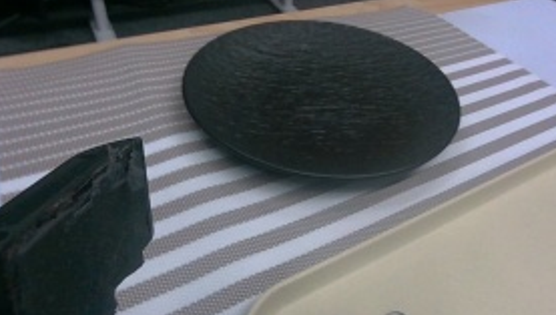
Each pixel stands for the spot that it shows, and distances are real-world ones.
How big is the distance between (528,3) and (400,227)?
48.3 centimetres

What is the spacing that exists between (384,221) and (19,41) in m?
1.728

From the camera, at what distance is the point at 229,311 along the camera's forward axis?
0.217 meters

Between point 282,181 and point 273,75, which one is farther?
point 273,75

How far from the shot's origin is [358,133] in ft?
1.018

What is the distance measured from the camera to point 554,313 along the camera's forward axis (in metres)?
0.216

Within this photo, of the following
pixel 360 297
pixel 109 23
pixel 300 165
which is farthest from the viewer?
pixel 109 23

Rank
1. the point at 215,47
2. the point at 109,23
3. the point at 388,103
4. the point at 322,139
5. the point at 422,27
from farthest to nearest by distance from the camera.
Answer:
the point at 109,23, the point at 422,27, the point at 215,47, the point at 388,103, the point at 322,139

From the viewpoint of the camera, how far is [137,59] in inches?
15.19

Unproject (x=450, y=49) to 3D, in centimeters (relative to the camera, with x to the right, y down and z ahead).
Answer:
(18.1, -11.4, 43.7)

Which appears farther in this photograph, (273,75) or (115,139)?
(273,75)

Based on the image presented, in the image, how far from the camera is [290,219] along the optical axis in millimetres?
261

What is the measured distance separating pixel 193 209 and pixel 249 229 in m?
0.036

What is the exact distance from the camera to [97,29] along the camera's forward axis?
1615 mm

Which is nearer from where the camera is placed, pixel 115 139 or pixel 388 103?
pixel 115 139

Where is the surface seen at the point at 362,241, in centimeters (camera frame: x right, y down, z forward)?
(4.9, 4.9, 25.1)

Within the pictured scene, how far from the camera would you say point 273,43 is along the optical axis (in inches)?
15.18

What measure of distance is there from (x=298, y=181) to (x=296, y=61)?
0.135 m

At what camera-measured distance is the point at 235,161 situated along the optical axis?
29.5 cm

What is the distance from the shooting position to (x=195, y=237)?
0.248 metres

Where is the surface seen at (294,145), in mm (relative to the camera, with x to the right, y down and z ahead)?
(11, -8, 292)

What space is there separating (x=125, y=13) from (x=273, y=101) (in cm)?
168.0

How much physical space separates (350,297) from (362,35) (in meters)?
0.258
